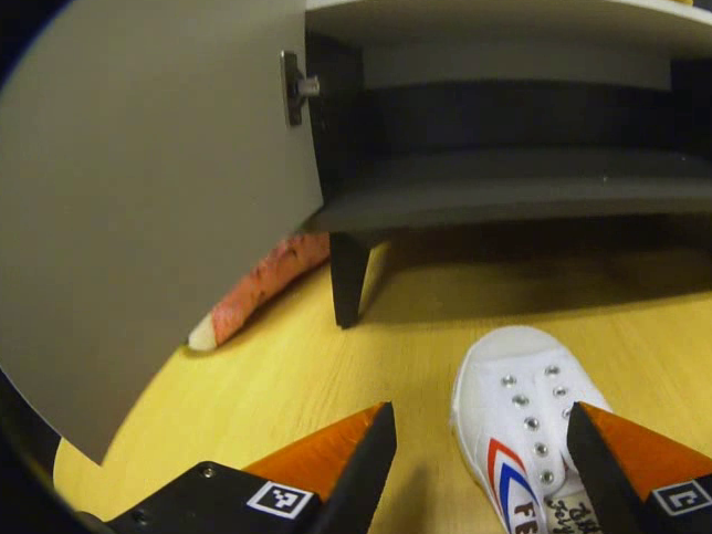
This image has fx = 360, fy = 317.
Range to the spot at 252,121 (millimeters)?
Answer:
174 millimeters, roughly.
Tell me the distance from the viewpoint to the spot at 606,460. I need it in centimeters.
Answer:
Roughly 8 centimeters.
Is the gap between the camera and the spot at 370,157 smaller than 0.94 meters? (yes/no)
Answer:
yes
